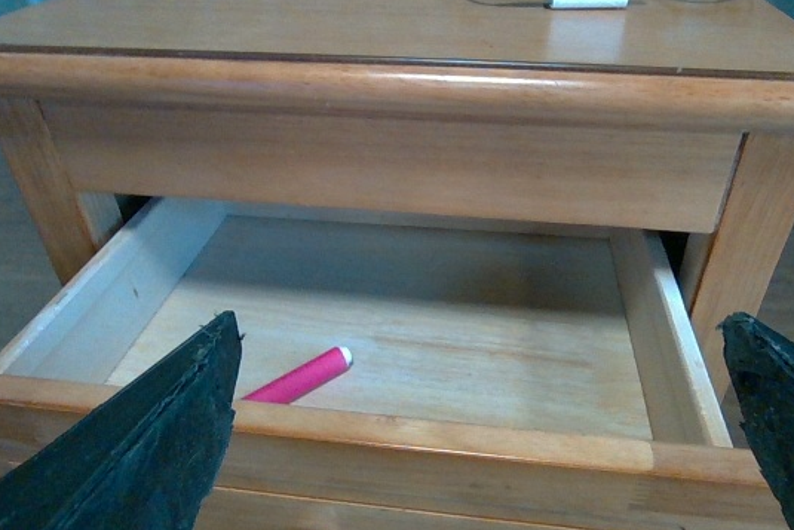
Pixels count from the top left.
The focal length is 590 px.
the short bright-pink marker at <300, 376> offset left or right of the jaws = 87 millimetres left
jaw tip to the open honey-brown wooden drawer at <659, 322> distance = 277 millimetres
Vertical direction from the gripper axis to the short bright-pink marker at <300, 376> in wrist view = down
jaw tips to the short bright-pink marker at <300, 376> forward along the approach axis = 191 millimetres
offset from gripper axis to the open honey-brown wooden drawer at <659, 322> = 128 millimetres right and 164 millimetres down
